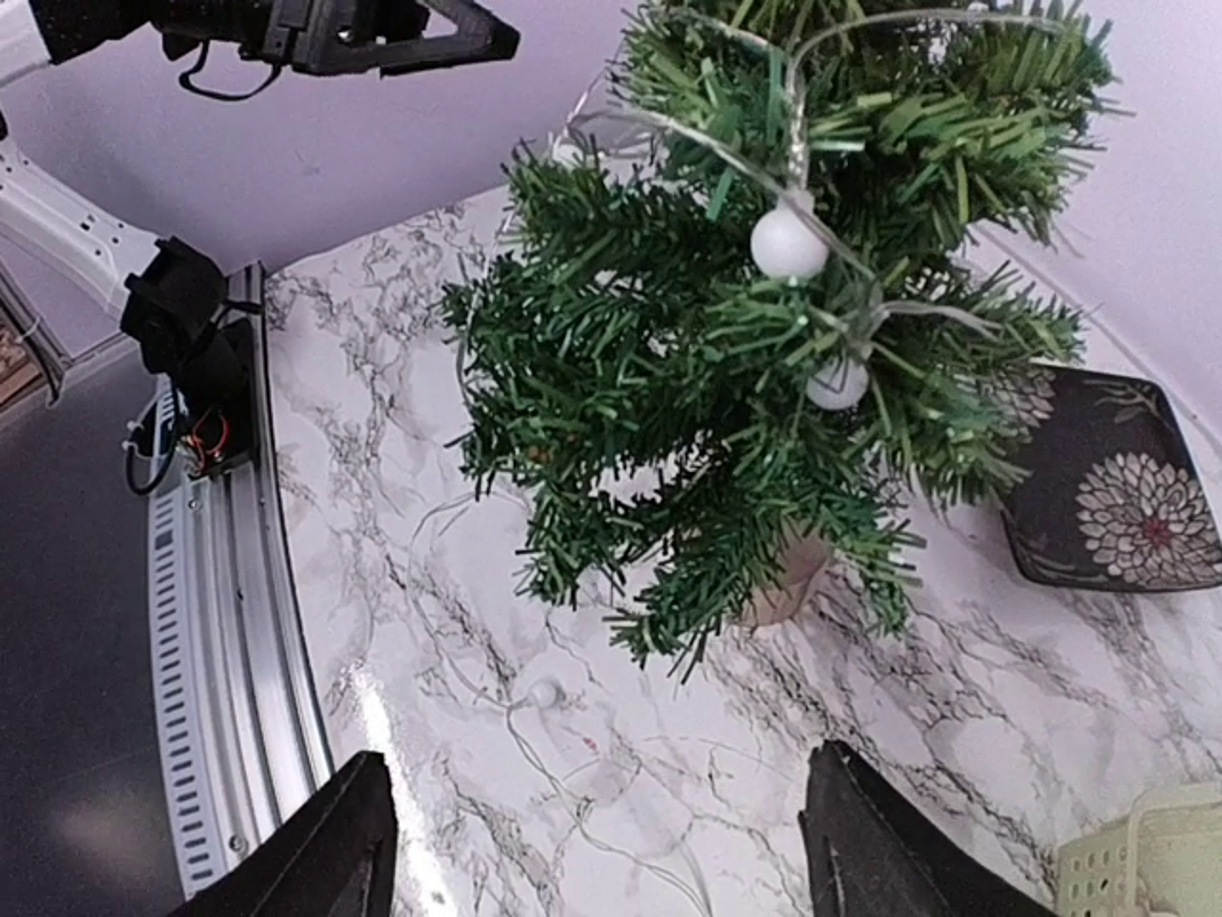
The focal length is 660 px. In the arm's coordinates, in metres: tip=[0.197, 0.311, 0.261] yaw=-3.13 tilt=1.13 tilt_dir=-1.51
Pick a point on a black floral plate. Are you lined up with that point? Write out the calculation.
Black floral plate: at (1110, 514)
Spot straight below the gripper: (649, 864)
Error right in the picture ≈ 0.338 m
Error up in the picture ≈ 0.173 m
Picture right, in the arm's axes = (cos(yaw), sin(yaw)) = (cos(-3.13), sin(-3.13)) = (-1.000, -0.012)
Picture up, in the arm's axes = (-sin(yaw), cos(yaw)) = (0.012, -1.000)
Move = error right × picture right + error up × picture up = 0.338 × (-1.000, -0.012) + 0.173 × (0.012, -1.000) = (-0.336, -0.177) m
Target = tip + move = (0.197, 0.311) + (-0.336, -0.177) = (-0.139, 0.134) m
Length of the move = √((-0.336)² + (-0.177)²) = 0.380 m
Lined up (within 0.02 m)? 0.380 ≥ 0.02, so no
